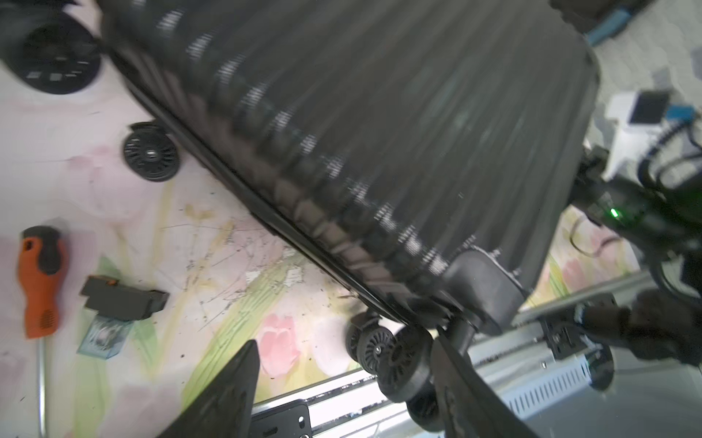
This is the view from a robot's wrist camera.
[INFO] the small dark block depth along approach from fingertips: 13 centimetres.
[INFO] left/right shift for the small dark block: 24 centimetres to the left.
